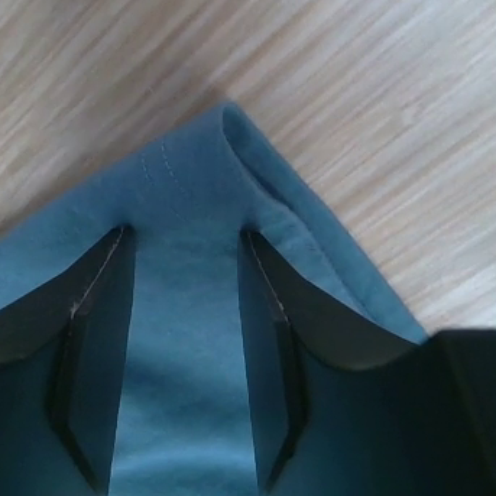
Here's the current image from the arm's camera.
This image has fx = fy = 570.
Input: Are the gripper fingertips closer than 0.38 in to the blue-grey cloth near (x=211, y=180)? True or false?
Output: false
